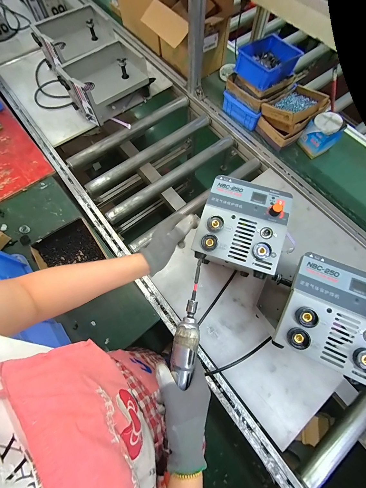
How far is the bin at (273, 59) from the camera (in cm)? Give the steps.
Opposite edges: (241, 46), (290, 76)
Real size ≈ 20.0 cm
Size in the image = √((290 - 241)² + (76 - 46)²) = 57 px
Focal length ≈ 210 px
Depth = focal length × real size / size in the image = 210 × 20.0 / 57 = 73.7 cm
